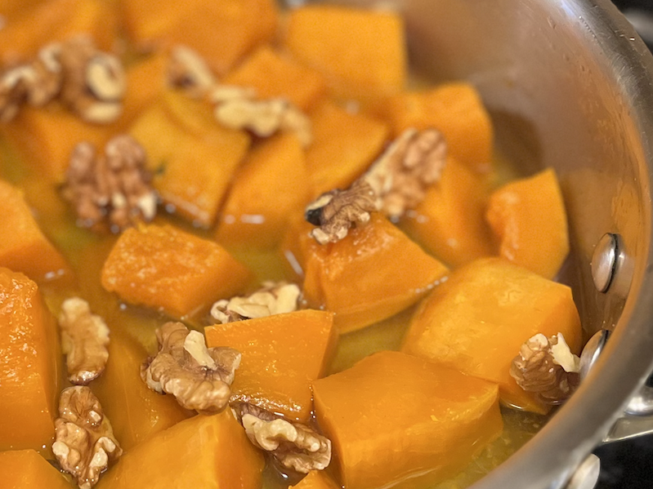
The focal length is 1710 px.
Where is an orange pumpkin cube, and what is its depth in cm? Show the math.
Position in the image: (403, 421)
Edge pixels: (316, 424), (501, 415)
Size in pixels = sqrt((501 - 316)^2 + (424 - 415)^2) = 185 px
Physical size ≈ 4.6 cm
Distance from the camera = focal length * physical size / size in pixels = 1710 * 4.6 / 185 = 42.5 cm
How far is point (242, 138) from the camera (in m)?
0.510
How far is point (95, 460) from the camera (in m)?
0.432
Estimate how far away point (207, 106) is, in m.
0.522
